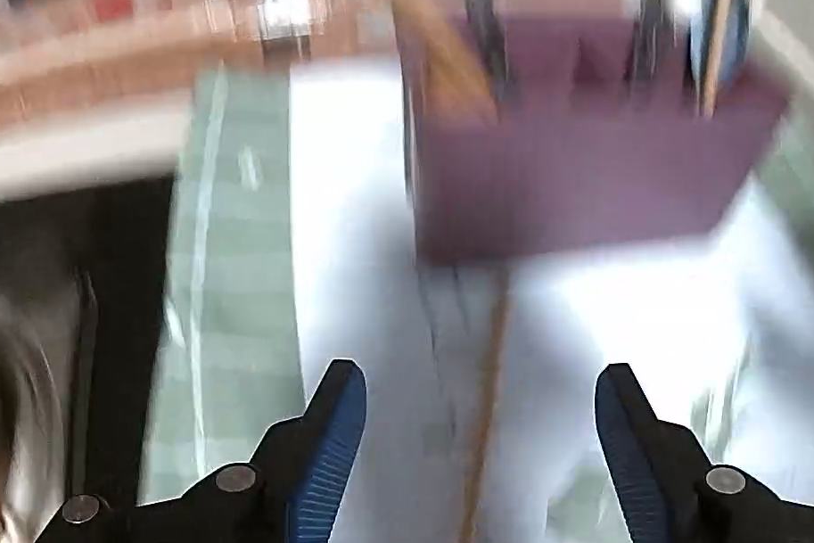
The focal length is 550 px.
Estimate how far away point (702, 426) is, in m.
0.233
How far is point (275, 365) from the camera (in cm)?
22.7
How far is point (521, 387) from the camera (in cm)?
24.0
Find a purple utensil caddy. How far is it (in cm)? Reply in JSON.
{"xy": [587, 160], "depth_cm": 22.5}
